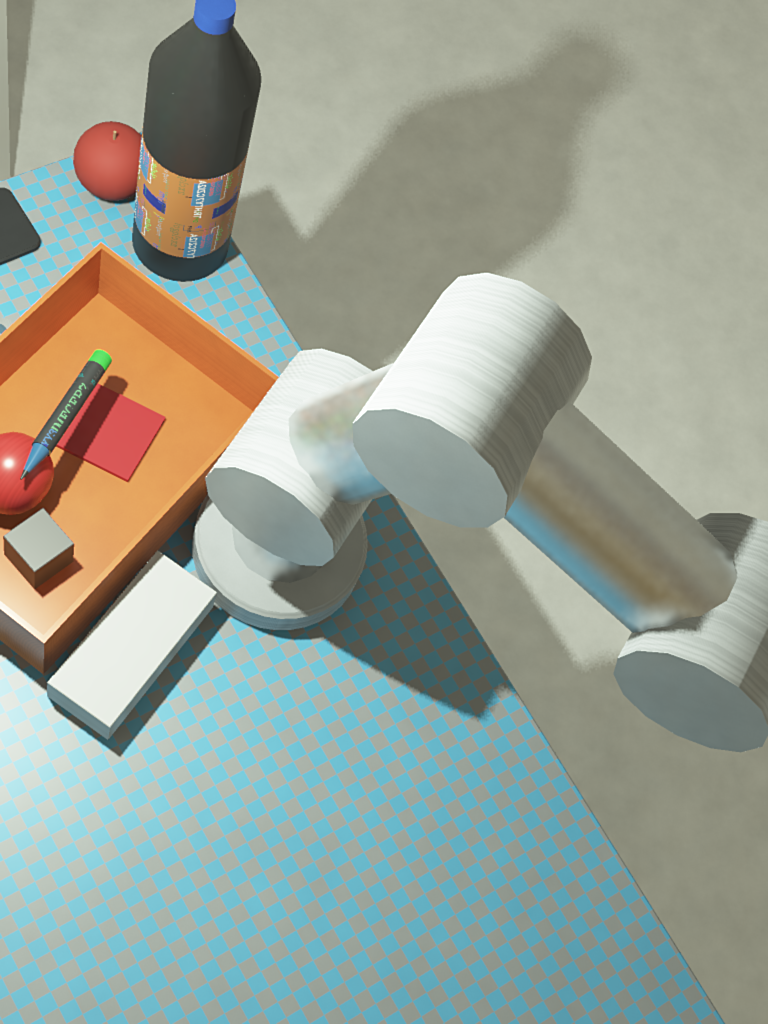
Camera distance of the block at 38,548? (Unit: m) Digits only.

1.24

Camera distance of the tile at 111,432? (Unit: m) Digits only.

1.33

Camera distance of the bottle at 194,144? (Unit: m) Digits only.

1.23

Camera distance of the marker at 67,409? (Unit: m) Digits only.

1.26

